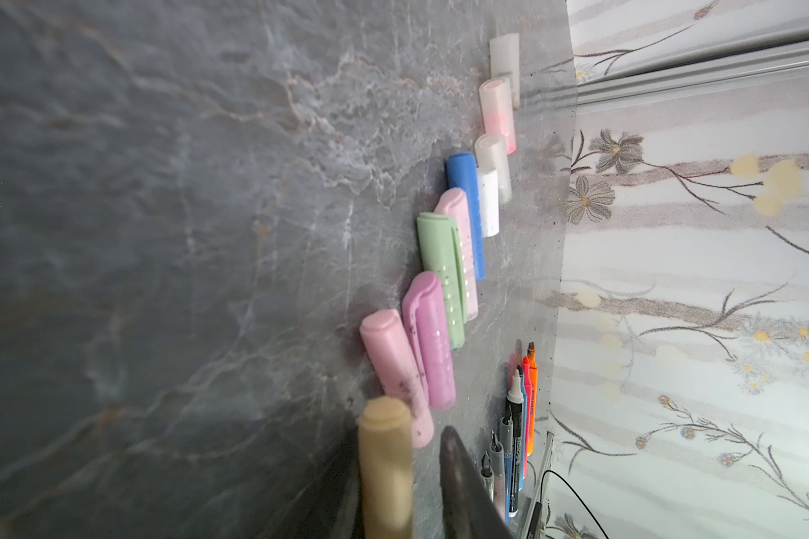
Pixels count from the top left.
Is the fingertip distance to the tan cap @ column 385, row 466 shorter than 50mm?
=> Yes
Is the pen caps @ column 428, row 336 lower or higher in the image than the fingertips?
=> Higher
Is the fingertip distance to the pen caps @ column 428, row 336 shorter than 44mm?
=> Yes
